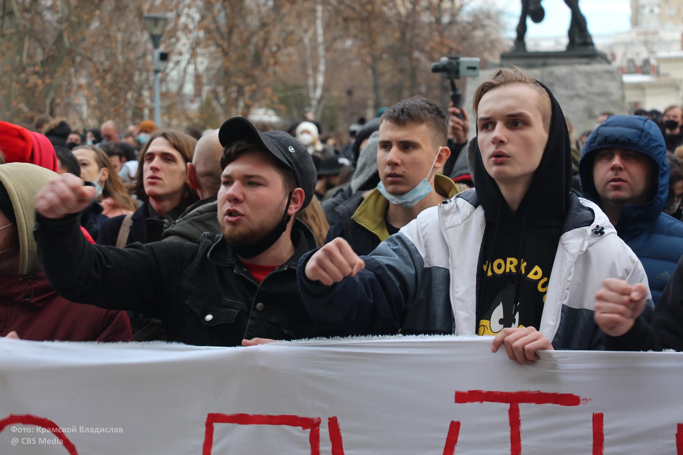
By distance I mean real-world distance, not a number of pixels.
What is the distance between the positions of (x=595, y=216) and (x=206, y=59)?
28.1 metres

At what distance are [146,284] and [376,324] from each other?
2.59 ft

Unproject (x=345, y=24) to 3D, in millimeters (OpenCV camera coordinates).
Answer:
(120, -6106, 23203)

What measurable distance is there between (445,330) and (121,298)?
1074 mm

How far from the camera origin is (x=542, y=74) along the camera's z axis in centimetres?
1078

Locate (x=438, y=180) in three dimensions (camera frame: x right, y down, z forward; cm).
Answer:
(54, -26, 430)

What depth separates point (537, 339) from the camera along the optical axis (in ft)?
7.26

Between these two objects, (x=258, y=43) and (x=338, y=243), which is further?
(x=258, y=43)

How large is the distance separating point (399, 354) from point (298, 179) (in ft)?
2.75

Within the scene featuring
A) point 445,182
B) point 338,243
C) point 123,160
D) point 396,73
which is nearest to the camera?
point 338,243

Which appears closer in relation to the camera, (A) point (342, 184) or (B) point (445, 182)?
(B) point (445, 182)

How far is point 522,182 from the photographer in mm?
2586

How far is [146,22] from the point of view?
16.0m

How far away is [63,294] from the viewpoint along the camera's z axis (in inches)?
91.8

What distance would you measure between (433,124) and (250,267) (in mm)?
1753

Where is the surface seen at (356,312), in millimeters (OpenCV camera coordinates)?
(46, 264, 2387)

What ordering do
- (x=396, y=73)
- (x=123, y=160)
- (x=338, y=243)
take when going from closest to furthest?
1. (x=338, y=243)
2. (x=123, y=160)
3. (x=396, y=73)

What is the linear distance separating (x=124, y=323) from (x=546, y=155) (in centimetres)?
162

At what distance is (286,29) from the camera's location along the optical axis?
98.6 feet

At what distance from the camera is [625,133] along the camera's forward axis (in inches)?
143

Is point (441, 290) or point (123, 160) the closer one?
point (441, 290)

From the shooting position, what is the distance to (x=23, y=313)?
2.71m

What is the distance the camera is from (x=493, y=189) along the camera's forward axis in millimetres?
2596
